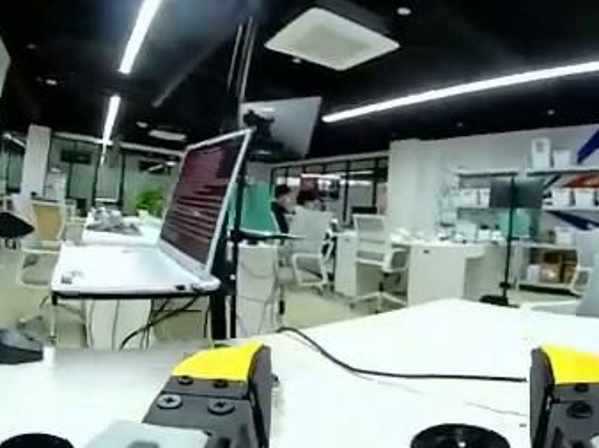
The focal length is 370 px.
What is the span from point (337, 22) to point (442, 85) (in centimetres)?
188.3

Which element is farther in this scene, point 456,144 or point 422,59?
point 456,144

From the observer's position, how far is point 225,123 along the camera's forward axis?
29.14 inches

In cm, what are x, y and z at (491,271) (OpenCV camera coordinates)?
(210.5, 58.2, 375.0)

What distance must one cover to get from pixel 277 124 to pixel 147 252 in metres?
1.329

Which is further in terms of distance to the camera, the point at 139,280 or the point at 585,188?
the point at 585,188

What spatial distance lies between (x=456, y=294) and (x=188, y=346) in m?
3.203

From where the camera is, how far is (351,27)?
2.713m

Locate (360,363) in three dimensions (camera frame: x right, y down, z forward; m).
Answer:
(0.087, 0.227, 0.568)

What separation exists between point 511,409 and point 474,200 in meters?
5.112

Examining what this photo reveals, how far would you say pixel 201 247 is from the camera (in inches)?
23.46

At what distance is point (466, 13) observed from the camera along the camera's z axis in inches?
96.26

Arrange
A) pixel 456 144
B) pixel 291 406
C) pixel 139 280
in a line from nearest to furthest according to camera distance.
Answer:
pixel 291 406 → pixel 139 280 → pixel 456 144

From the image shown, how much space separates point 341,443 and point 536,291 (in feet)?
16.752

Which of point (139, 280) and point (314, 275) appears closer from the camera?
point (139, 280)

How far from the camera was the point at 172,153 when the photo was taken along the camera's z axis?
4.823 metres

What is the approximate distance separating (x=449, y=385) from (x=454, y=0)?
2.856 meters

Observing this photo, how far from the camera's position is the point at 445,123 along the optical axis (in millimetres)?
5172

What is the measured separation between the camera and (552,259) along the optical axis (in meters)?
4.326

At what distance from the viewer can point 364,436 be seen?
1.166ft

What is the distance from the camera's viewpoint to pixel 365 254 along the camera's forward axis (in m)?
3.996

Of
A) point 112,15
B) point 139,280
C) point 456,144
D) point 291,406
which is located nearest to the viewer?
point 291,406

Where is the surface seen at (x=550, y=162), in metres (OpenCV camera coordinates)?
(3.436, -0.819, 4.267)
